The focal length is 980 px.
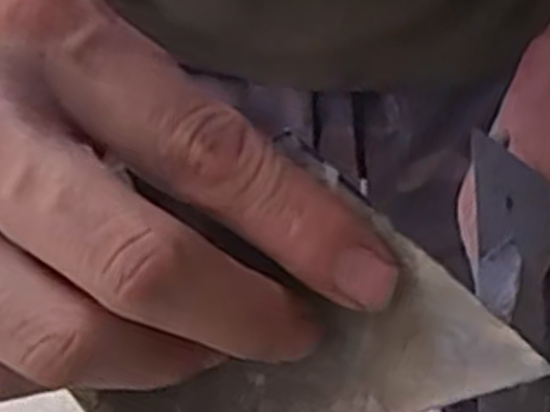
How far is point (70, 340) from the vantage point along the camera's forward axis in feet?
0.60

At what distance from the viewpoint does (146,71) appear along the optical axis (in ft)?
0.63

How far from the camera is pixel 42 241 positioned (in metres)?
0.18

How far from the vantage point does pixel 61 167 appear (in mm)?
179

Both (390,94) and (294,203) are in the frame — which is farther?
(390,94)

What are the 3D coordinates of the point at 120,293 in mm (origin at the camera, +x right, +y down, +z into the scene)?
(-27, 16, 177)

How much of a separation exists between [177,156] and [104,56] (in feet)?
0.07

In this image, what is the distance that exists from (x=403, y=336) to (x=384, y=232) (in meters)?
0.03

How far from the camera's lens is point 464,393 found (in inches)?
8.38

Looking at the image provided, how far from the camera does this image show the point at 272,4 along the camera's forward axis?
43.7 centimetres

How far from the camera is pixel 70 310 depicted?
182 millimetres

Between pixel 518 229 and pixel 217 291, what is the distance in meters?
0.10

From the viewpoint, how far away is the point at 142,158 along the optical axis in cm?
19.3

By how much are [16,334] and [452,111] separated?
1.273 feet

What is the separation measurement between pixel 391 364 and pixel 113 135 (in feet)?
0.26

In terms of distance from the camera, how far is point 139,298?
0.583ft

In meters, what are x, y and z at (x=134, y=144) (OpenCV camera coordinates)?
(-0.027, -0.011, 0.192)

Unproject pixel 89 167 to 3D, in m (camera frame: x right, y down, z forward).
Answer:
(-0.033, -0.007, 0.181)

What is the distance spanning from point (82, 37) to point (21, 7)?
0.01 m
